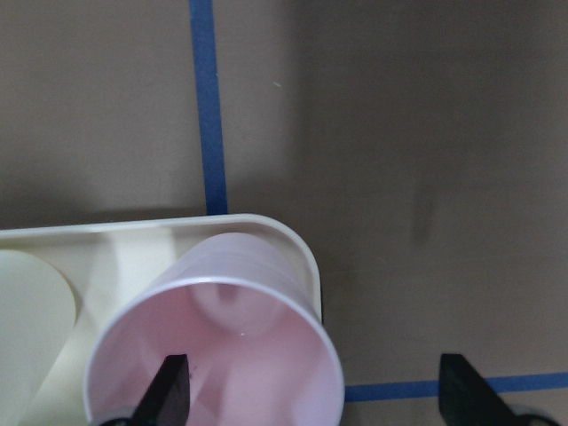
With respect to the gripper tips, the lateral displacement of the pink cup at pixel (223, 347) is 4 centimetres to the left.
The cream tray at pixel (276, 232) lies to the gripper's left.
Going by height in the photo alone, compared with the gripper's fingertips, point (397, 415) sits lower.
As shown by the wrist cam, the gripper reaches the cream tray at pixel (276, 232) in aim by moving up.
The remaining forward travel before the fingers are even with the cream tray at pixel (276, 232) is 4 centimetres.
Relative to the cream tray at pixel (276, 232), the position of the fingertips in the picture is lower.
